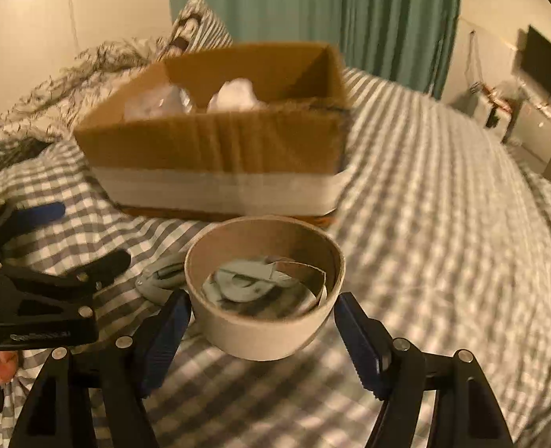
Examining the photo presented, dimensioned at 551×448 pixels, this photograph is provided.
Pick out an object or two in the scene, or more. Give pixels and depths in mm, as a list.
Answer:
- brown tape roll (264, 300): 159 mm

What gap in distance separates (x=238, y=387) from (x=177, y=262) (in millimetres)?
109

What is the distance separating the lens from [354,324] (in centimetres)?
8.6

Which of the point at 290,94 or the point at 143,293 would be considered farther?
the point at 290,94

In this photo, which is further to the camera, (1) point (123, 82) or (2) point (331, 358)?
(1) point (123, 82)

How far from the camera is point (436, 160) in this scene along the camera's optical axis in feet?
0.808

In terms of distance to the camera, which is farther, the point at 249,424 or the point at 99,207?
the point at 99,207

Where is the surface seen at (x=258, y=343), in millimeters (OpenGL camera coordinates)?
(-7, -52, -97)

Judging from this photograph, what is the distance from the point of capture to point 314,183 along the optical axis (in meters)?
0.163

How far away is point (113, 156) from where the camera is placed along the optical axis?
15.5 centimetres

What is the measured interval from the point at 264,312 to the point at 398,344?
0.099 m

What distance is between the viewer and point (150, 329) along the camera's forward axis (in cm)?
7.4

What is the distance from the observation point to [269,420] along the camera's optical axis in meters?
0.106

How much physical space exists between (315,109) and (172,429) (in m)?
0.208

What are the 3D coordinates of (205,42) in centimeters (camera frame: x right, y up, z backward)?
(-17.1, 46.2, -47.3)

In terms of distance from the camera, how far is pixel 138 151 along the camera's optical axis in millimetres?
150

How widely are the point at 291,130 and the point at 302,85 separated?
0.188m

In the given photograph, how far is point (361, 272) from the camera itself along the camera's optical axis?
169mm
